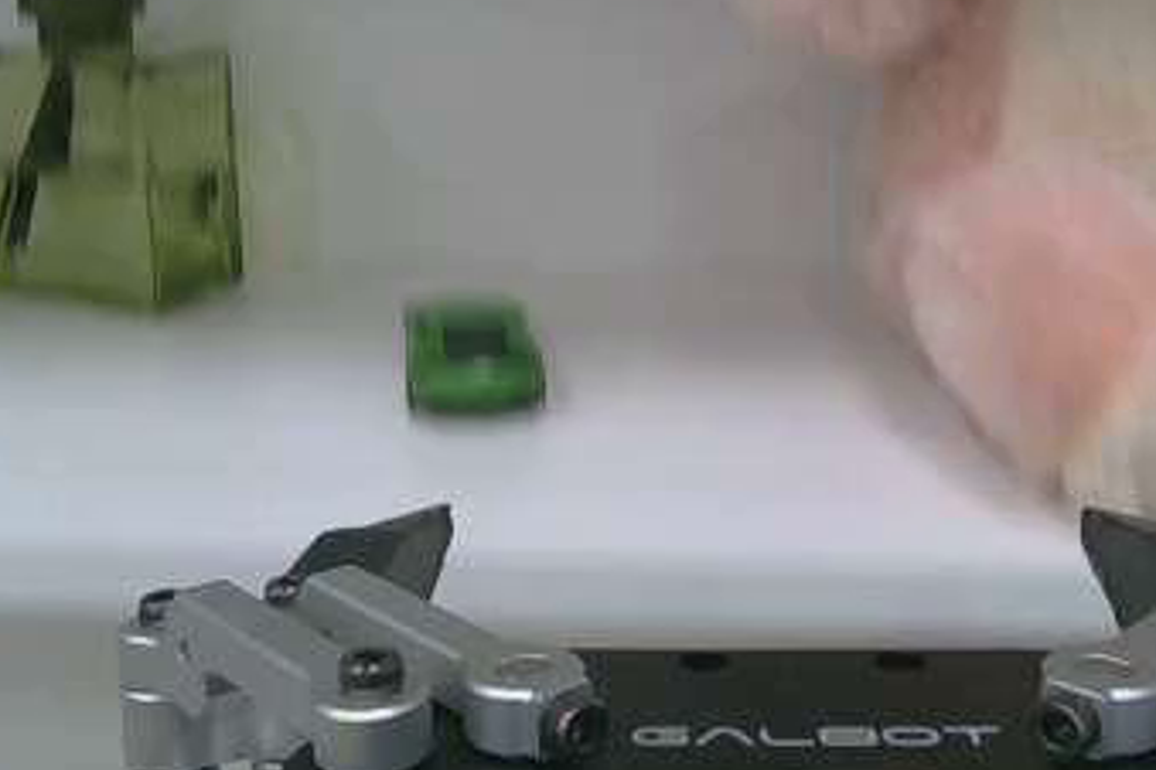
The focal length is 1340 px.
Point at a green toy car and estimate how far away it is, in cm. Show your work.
Location: (472, 352)
Opposite edges: (404, 359), (540, 359)
Size in pixels = 540 − 404 = 136 px
Physical size ≈ 3.9 cm
Distance = focal length × physical size / size in pixels = 1340 × 3.9 / 136 = 38.4 cm
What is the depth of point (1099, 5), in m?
0.373
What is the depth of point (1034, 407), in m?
0.325
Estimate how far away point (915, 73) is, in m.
0.389
